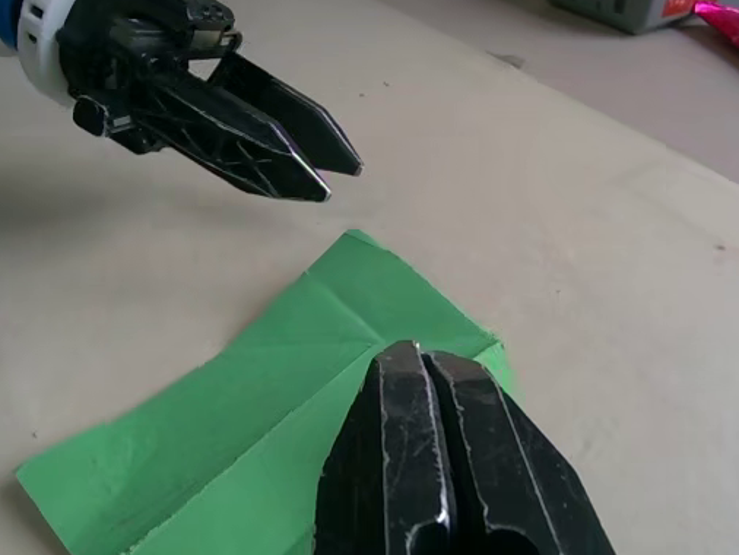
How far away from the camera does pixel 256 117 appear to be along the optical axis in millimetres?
211

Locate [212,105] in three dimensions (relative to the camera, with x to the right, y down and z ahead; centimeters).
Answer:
(-5.7, -6.2, 20.9)

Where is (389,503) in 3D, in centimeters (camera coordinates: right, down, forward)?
(0.2, 2.3, 5.7)

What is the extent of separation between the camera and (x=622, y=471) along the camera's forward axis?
173mm

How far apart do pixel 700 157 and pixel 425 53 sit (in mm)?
205

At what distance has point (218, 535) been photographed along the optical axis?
15.0 centimetres

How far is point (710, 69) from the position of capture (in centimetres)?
40.6

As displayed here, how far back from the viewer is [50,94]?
22.3cm

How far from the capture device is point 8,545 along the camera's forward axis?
16.3cm

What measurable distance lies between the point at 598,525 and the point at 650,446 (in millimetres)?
139

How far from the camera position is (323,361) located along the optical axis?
0.640 feet

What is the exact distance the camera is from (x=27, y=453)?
0.614 ft

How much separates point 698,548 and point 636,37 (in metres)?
0.416

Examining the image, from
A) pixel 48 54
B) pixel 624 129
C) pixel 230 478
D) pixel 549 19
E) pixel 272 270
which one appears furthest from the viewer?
pixel 549 19

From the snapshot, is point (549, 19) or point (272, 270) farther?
point (549, 19)

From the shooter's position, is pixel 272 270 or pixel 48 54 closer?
pixel 48 54

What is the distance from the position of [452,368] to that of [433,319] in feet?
0.418

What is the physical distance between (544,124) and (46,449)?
0.303m

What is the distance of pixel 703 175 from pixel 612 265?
0.104 m

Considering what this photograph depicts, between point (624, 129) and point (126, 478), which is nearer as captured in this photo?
point (126, 478)

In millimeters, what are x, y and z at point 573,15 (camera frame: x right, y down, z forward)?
(174, -224, 487)

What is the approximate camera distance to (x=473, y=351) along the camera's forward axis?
199 mm

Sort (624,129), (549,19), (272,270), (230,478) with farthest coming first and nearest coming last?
(549,19)
(624,129)
(272,270)
(230,478)
